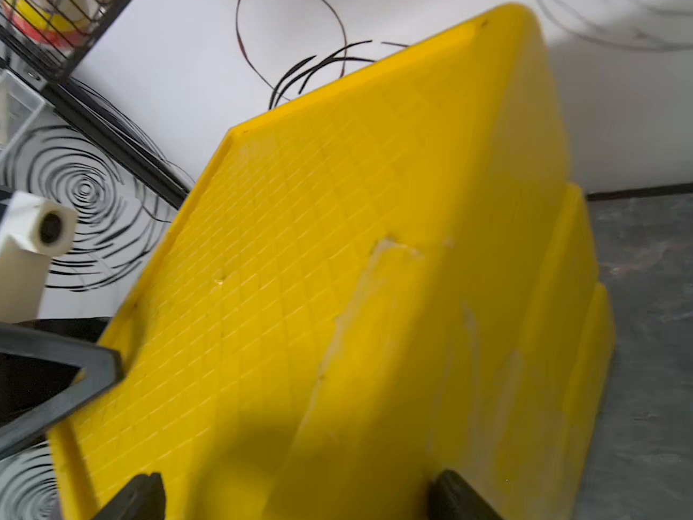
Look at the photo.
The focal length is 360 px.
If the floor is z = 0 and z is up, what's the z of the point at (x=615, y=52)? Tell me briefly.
It's 3.6 inches up.

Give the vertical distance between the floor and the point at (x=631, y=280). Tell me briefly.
Its height is 0.0 inches.

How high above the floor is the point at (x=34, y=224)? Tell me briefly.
It's 10.6 inches up.

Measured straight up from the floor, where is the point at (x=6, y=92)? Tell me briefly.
Its height is 13.7 inches.

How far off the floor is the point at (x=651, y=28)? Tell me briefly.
It's 4.0 inches up.

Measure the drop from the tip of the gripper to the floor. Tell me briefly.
I'd estimate 8.1 inches.

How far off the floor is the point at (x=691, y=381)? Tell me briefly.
It's 0.0 inches up.

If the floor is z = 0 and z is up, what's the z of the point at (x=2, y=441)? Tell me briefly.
Its height is 9.4 inches.

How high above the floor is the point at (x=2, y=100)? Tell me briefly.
It's 13.6 inches up.

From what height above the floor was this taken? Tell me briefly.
The camera is at 11.4 inches.

